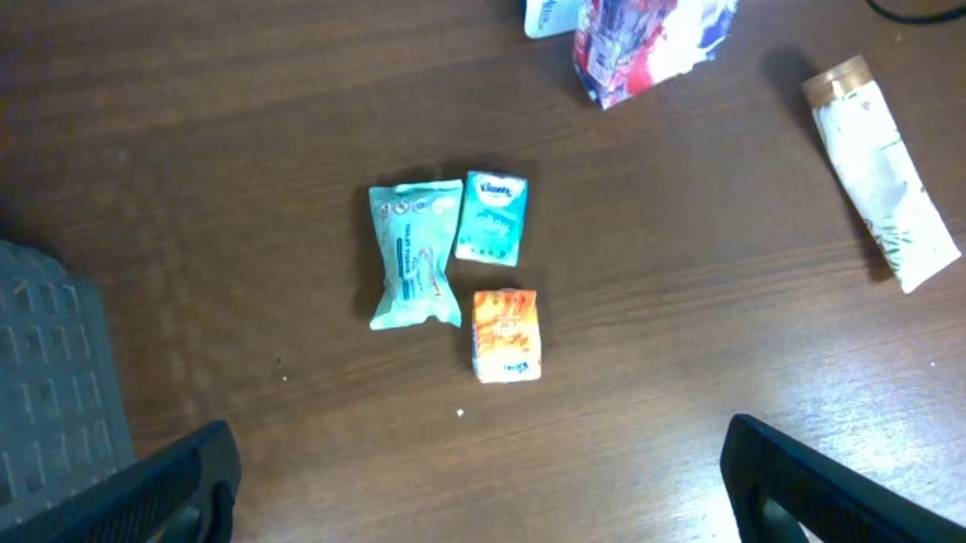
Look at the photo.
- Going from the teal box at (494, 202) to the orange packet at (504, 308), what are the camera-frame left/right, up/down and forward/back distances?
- 0.3 inches right, then 3.5 inches down, then 0.2 inches back.
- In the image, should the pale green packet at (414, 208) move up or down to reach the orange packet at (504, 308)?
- Down.
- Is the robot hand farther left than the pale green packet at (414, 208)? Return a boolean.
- False
